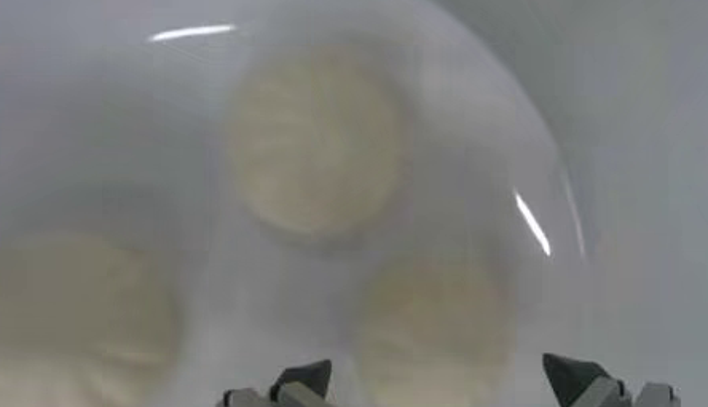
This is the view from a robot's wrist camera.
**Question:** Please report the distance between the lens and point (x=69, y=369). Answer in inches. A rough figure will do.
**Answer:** 8in

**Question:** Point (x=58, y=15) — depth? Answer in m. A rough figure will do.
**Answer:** 0.21m

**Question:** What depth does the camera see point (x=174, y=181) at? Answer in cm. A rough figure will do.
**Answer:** 23cm

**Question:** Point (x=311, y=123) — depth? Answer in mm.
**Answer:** 248mm

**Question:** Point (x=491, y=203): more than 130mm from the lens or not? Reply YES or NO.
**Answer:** YES

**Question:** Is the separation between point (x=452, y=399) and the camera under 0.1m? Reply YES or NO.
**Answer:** NO

